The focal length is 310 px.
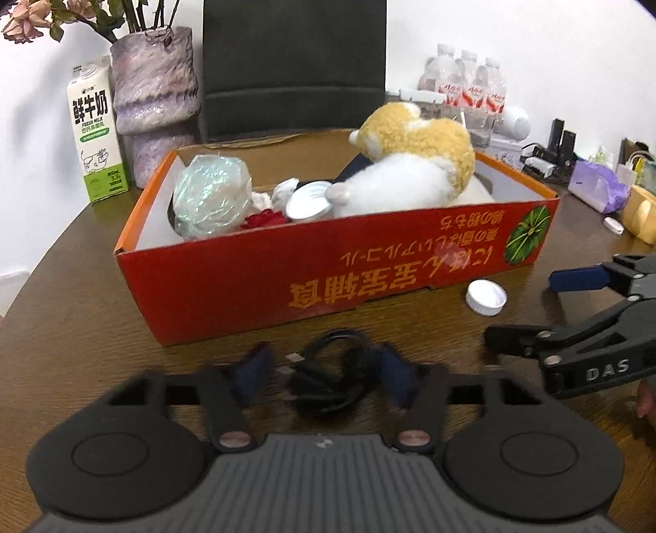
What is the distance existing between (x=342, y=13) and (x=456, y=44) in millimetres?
292

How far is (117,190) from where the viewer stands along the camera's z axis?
1.313 feet

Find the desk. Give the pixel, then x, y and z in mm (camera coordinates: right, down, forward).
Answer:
[74,320], at (-206, 38, 187)

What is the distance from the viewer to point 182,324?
6.50 inches

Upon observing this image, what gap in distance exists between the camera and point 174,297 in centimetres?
15.1

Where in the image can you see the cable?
[334,379]

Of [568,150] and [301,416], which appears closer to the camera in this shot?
[301,416]

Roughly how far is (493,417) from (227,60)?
1.474ft

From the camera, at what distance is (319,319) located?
196mm

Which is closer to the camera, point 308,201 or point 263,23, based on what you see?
point 308,201

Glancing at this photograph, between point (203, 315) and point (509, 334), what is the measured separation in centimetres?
17.8

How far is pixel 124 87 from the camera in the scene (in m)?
0.29

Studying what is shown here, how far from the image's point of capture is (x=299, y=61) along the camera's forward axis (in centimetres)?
34.7

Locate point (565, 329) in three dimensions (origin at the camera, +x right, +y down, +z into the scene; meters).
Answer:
(0.121, 0.027, 0.117)

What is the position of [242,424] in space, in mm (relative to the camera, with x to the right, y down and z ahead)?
(-20, 36, 65)

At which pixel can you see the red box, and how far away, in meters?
(328, 283), 0.178 meters

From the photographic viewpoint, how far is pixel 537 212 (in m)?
0.20

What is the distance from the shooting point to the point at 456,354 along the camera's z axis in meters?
0.17

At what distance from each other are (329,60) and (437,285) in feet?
1.13
